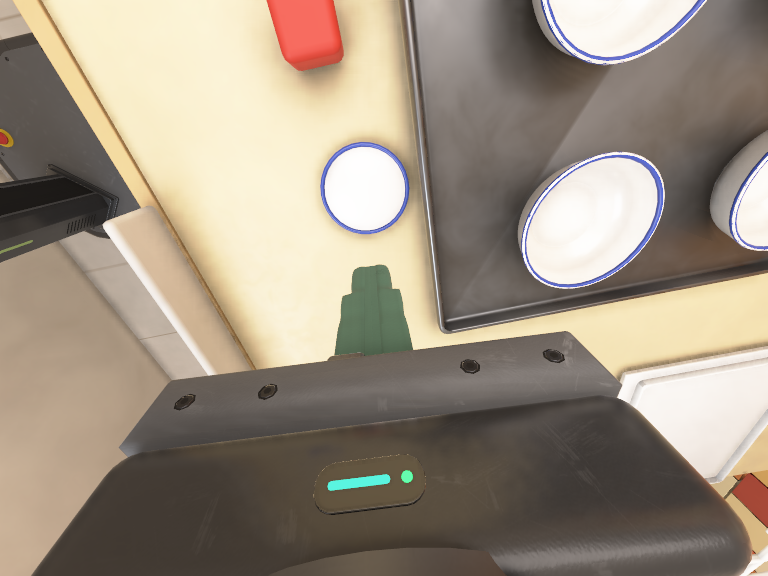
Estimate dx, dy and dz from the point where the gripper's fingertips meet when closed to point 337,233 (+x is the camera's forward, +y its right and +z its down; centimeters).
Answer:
(19.0, -5.1, -6.4)

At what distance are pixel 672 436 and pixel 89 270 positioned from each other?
2.083 meters

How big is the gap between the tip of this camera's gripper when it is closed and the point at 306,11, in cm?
21.9

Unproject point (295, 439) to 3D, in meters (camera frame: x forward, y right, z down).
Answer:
(0.058, -0.018, 0.031)

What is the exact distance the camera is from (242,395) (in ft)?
0.230

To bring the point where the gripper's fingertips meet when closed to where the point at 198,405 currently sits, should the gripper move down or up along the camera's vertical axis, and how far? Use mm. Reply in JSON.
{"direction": "down", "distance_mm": 33}

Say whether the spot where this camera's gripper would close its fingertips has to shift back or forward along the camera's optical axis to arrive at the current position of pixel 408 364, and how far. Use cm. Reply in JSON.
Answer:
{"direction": "back", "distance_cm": 9.1}

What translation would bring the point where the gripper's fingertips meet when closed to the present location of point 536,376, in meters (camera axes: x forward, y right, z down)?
(-0.098, 0.042, 0.024)

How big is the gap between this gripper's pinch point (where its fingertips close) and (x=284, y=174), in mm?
222

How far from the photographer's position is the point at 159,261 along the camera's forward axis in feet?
1.021

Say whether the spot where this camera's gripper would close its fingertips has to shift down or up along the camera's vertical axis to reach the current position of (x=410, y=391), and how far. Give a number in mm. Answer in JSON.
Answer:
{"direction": "down", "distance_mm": 28}

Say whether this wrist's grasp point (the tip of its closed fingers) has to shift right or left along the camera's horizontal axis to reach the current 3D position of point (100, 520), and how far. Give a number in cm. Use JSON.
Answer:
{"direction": "left", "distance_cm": 4.2}

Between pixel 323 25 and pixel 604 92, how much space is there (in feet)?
0.932

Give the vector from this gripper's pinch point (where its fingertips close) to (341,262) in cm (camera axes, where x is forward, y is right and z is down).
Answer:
(21.0, -4.9, -3.0)

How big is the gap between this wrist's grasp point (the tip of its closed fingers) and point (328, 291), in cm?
24.1

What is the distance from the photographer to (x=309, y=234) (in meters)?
0.352

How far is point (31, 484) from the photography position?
0.970 m

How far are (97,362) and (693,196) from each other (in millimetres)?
1930

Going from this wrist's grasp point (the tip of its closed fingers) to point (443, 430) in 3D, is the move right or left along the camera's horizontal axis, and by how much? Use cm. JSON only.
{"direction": "right", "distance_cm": 1.8}

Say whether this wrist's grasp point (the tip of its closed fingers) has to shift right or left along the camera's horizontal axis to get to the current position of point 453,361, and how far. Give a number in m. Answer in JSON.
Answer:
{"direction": "right", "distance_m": 0.024}
